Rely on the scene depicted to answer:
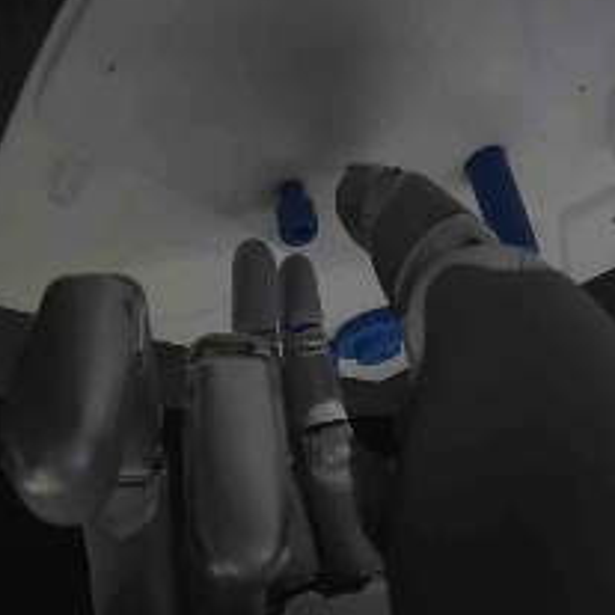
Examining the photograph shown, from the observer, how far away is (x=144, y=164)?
0.11 meters

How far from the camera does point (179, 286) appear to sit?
0.19m

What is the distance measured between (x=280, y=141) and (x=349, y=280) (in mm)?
103

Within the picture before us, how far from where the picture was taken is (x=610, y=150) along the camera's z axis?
15.8 cm

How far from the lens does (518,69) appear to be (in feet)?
0.34

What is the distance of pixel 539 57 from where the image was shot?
11.5 cm

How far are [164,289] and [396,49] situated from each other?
13.7cm

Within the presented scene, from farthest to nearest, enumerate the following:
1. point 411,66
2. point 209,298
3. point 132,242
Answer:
point 209,298 > point 132,242 > point 411,66

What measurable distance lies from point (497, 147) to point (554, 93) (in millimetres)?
33

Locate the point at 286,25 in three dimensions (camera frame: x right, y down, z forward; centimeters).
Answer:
(-0.7, -5.2, 8.5)

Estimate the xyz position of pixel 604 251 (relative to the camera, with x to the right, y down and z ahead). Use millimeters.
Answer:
(223, -40, 249)

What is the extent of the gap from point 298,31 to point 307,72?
0.42 inches

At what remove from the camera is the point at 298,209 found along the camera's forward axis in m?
0.13

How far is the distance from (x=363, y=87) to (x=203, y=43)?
4.3cm

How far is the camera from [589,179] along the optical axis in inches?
6.97

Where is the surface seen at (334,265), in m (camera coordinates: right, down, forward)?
(0.012, -0.016, 0.188)

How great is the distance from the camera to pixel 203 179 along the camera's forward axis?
4.69 inches

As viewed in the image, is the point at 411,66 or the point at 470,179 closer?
the point at 411,66

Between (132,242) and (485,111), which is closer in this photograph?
(485,111)

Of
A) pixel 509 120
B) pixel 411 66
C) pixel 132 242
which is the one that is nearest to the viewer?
pixel 411 66

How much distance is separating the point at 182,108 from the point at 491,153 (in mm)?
102

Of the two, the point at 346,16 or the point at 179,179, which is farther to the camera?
the point at 179,179

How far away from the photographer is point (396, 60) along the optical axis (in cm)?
9.8
